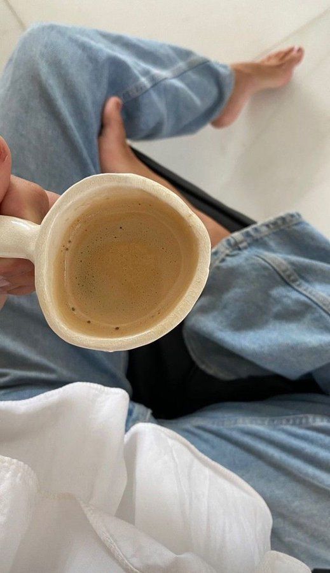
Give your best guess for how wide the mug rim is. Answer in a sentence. The width across the mug rim works out to 8.5 cm.
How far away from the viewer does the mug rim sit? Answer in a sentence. The mug rim lies at roughly 32.3 cm from the camera.
